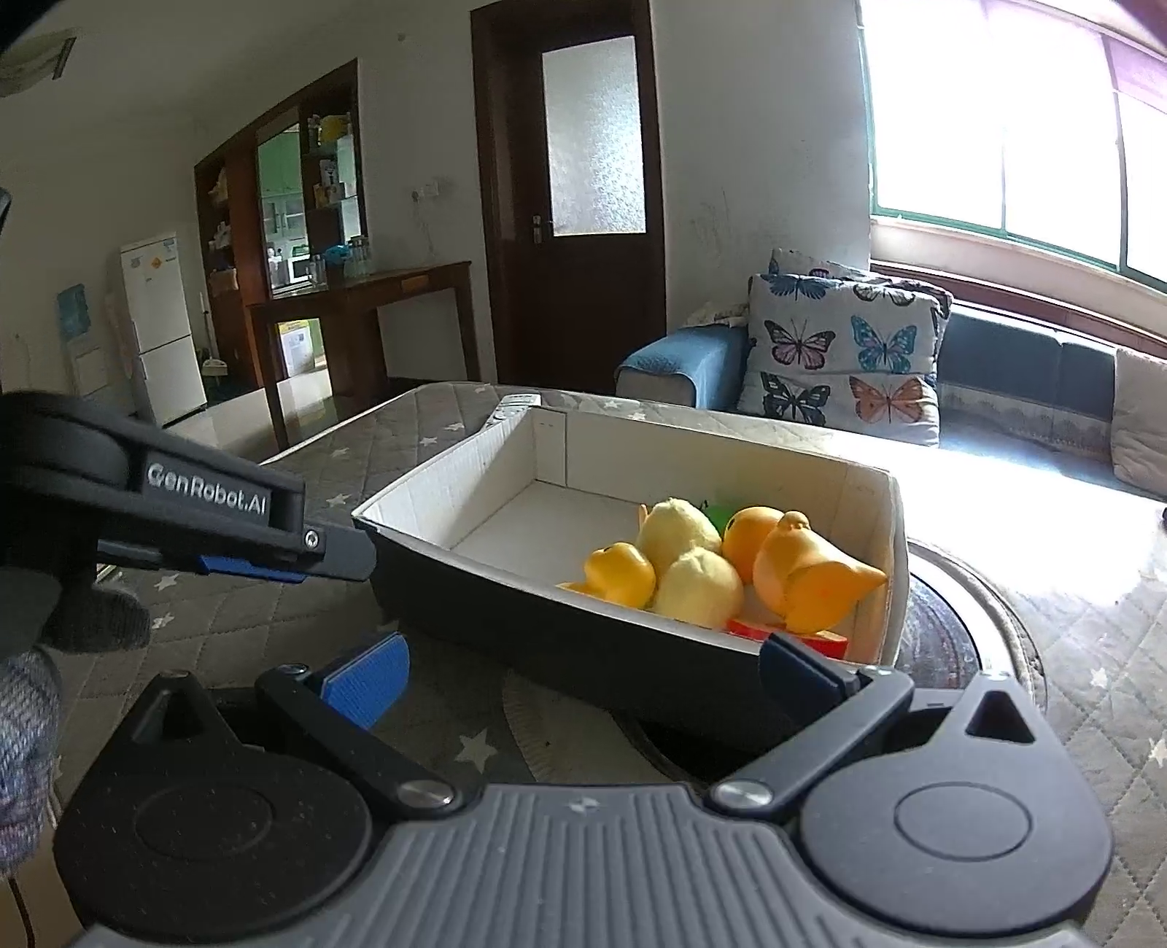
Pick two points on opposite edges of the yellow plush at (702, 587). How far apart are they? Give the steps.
Physical span ≈ 4.2 cm
Endpoints: (662, 575), (743, 599)
Apparent span = √((743 − 662)² + (599 − 575)²) = 84 px
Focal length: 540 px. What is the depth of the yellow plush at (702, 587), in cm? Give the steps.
Distance from the camera = focal length × physical span ÷ apparent span = 540 × 4.2 ÷ 84 = 27.0 cm
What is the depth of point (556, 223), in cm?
237.9
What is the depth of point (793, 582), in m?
0.219
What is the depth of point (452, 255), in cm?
237.6
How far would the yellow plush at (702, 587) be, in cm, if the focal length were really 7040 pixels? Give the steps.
Distance from the camera = focal length × physical span ÷ apparent span = 7040 × 4.2 ÷ 84 = 352.0 cm
